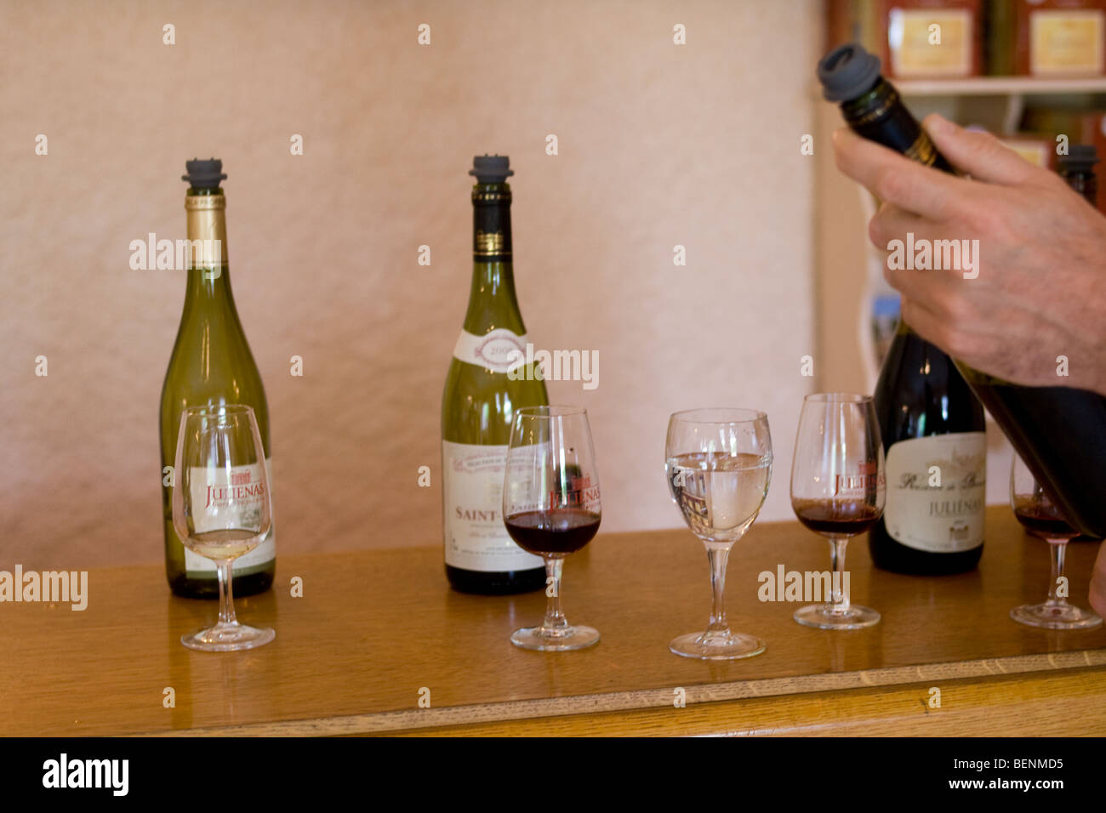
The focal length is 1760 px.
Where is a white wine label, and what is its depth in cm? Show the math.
Position in the image: (478, 510)
Edge pixels: (461, 444), (493, 571)
Span in pixels = sqrt((493 - 461)^2 + (571 - 444)^2) = 131 px
Real span: about 8.9 cm
Distance from the camera = focal length * real span / span in pixels = 1760 * 8.9 / 131 = 119.6 cm
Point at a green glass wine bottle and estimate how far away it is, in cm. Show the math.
Position in the image: (209, 381)
Edge pixels: (206, 162), (213, 596)
Span in pixels = sqrt((213 - 206)^2 + (596 - 162)^2) = 434 px
Real span: about 31.5 cm
Distance from the camera = focal length * real span / span in pixels = 1760 * 31.5 / 434 = 127.7 cm
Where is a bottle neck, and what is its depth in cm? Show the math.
Position in the image: (493, 264)
Edge pixels: (490, 184), (493, 328)
Span in pixels = sqrt((493 - 490)^2 + (328 - 184)^2) = 144 px
Real span: about 10.4 cm
Distance from the camera = focal length * real span / span in pixels = 1760 * 10.4 / 144 = 127.1 cm
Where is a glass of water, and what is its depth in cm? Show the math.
Position in the image: (718, 507)
Edge pixels: (718, 659), (720, 409)
Span in pixels = sqrt((720 - 718)^2 + (659 - 409)^2) = 250 px
Real span: about 15.4 cm
Distance from the camera = focal length * real span / span in pixels = 1760 * 15.4 / 250 = 108.4 cm
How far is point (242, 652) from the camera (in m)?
1.097
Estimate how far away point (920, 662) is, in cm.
106.5
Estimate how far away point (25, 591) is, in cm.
122.0
